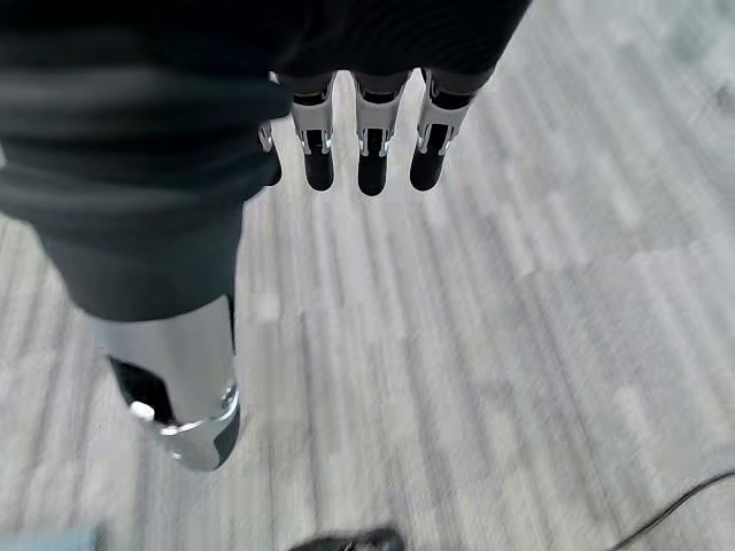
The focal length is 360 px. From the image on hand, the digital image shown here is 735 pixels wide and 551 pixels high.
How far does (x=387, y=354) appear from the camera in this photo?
66.2cm

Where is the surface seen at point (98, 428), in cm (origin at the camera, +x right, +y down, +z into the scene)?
(-44.9, 24.4, 65.3)

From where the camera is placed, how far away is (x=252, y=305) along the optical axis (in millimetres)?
729

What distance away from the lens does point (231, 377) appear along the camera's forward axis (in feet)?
0.247

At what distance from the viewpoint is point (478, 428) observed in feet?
1.973

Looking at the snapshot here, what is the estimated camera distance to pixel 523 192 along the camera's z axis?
77.1 centimetres

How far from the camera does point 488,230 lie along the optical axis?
744mm

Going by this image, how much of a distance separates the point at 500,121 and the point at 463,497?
30.84 inches

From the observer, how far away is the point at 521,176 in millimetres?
786

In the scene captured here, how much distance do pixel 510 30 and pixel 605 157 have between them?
920mm

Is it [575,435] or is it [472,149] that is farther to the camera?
[472,149]

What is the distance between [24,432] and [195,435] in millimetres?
855

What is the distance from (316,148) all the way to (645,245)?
0.805 m

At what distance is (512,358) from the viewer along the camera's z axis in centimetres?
64.1

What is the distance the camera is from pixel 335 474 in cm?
59.6

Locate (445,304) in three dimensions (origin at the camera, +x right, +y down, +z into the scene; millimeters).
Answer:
(181, 23, 690)

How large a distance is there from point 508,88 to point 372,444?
0.855 meters

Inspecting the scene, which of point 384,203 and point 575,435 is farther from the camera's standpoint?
point 384,203

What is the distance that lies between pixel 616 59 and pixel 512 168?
40.8 centimetres

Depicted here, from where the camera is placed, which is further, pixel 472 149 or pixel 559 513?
pixel 472 149

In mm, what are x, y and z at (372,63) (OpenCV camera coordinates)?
(4, -37, 59)
